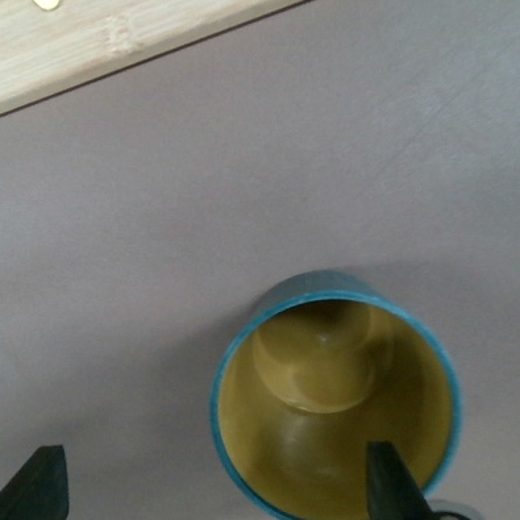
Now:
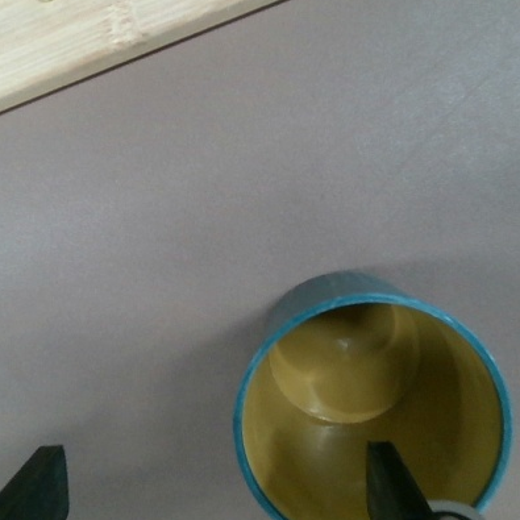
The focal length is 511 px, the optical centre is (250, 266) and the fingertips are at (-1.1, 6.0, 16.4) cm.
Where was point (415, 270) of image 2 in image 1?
[390, 271]
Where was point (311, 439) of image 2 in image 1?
[289, 427]
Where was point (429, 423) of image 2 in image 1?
[396, 413]
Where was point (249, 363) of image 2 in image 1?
[225, 352]
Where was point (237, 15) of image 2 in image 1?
[228, 27]
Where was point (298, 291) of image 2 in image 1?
[279, 287]
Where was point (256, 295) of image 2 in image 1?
[241, 291]
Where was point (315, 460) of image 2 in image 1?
[292, 447]
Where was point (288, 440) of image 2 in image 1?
[267, 427]
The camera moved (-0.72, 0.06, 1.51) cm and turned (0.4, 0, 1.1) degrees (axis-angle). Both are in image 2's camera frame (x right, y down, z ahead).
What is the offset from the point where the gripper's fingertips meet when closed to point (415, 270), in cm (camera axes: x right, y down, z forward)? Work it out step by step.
In image 1: (390, 271)
Lens distortion: small
Corrected for the turn = (390, 271) rotated by (-0.4, 0, -1.1) degrees = (390, 272)
Parallax in x = 390 - 415 = -25 px
Pixels from centre = 390 - 250 = 140 px
Depth = (focal length * move right - pixels from centre * move ahead) / parallax = (511 * (-0.72) - 140 * 1.51) / (-25) = (-367.92 - 211.4) / (-25) = -579.32 / (-25) = 23.2 cm
Right of the camera = (x - centre x) * depth / focal length = (415 - 250) * 23.2 / 511 = 7.5 cm
Down from the camera = (y - centre y) * depth / focal length = (270 - 266) * 23.2 / 511 = 0.2 cm
From the fingertips = (right, down, depth) - fingertips = (7.5, 0.2, 23.2) - (-1.1, 6.0, 16.4) = (8.6, -5.8, 6.8) cm
Between the fingers? no
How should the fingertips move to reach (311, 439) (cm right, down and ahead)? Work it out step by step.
In image 1: (289, 427)
Lens distortion: small
Corrected for the turn = (289, 427) rotated by (-0.4, 0, -1.1) degrees = (292, 430)
Parallax in x = 292 - 311 = -19 px
Pixels from centre = 292 - 250 = 42 px
Depth = (focal length * move right - pixels from centre * move ahead) / parallax = (511 * (-0.72) - 42 * 1.51) / (-19) = (-367.92 - 63.42) / (-19) = -431.34 / (-19) = 22.7 cm
Right of the camera = (x - centre x) * depth / focal length = (311 - 250) * 22.7 / 511 = 2.7 cm
Down from the camera = (y - centre y) * depth / focal length = (439 - 266) * 22.7 / 511 = 7.7 cm
From the fingertips = (right, down, depth) - fingertips = (2.7, 7.7, 22.7) - (-1.1, 6.0, 16.4) = (3.8, 1.7, 6.3) cm
Between the fingers? no
